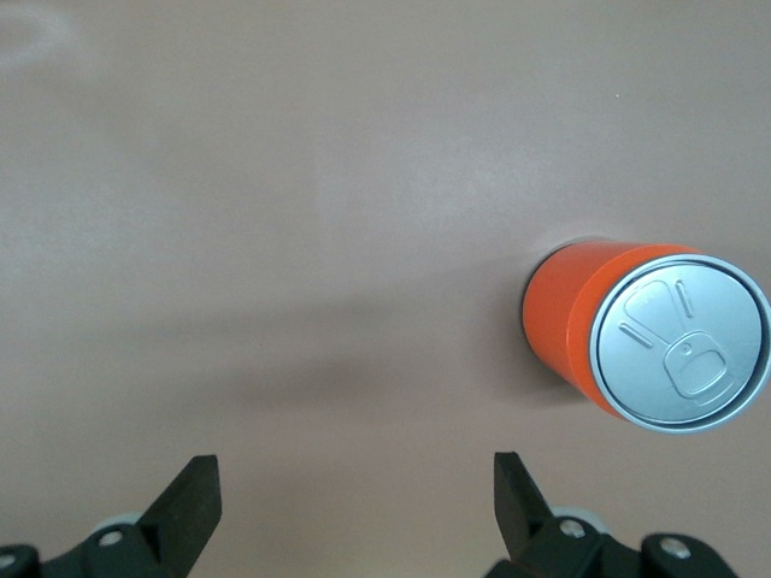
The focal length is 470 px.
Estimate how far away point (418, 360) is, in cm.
62.8
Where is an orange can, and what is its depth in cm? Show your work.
Pixel: (654, 328)
Opposite edges: (642, 425), (651, 245)
Size in the image = √((651 - 642)² + (425 - 245)²) = 180 px
True size ≈ 16.8 cm
Depth = focal length · true size / size in the image = 470 · 16.8 / 180 = 43.9 cm
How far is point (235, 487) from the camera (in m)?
0.66
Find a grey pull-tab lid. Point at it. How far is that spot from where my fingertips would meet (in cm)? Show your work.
Where the fingertips would meet: at (357, 460), depth ≈ 16.4 cm
Grey pull-tab lid: at (678, 354), depth ≈ 41.9 cm
Ahead = object depth - fingertip depth = 41.9 - 16.4 = 25.5 cm
Right of the fingertips ≈ 27.4 cm
Down from the fingertips ≈ -0.2 cm
Total distance = √(ahead² + right² + down²) = √(25.5² + 27.4² + (-0.2)²) = 37.4 cm
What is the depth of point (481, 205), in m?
0.60
